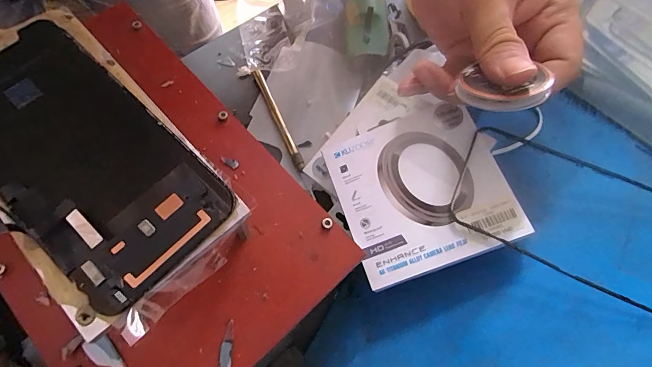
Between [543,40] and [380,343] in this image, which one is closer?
[543,40]

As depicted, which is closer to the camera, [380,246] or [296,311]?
[296,311]

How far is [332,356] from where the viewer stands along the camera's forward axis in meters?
0.243

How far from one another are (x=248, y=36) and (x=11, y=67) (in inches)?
9.01

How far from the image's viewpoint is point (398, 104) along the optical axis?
284 mm

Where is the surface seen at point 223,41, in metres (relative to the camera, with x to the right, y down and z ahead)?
(-0.104, -0.144, 0.364)

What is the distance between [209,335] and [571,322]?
0.685ft

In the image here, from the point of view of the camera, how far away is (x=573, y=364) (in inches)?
7.96

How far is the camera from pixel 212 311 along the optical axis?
0.197 m

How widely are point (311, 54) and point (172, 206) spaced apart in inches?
10.17

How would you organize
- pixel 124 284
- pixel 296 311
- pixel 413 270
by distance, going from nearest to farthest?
pixel 124 284, pixel 296 311, pixel 413 270

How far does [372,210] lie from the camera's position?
241 mm

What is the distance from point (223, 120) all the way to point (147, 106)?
6.5 centimetres

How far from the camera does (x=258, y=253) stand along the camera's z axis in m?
0.210

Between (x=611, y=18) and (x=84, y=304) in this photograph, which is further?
(x=611, y=18)

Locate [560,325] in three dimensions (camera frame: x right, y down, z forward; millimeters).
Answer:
(140, 85, 214)

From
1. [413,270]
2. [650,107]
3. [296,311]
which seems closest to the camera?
[296,311]

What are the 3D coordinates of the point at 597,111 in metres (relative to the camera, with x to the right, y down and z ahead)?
(0.209, -0.055, 0.276)

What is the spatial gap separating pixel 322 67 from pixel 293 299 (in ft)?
0.788

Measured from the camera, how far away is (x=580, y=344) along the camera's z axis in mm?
206

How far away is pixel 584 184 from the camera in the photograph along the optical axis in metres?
0.234

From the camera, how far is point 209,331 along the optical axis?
19.3 cm

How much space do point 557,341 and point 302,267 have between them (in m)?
0.156
